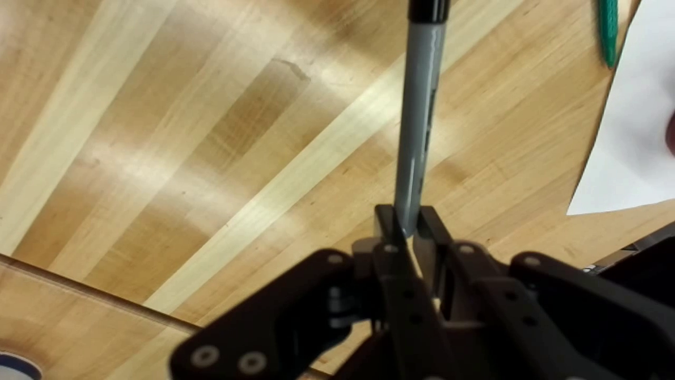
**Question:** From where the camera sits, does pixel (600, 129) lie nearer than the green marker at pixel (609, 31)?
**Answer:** no

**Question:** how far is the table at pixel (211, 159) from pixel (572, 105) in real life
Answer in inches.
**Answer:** 9.2 in

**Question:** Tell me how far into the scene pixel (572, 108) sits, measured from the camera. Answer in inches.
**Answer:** 9.7 in

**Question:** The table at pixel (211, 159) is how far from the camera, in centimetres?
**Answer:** 25.2 cm

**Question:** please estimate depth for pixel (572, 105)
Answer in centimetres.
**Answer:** 24.3 cm

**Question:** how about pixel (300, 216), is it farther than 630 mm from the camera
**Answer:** no

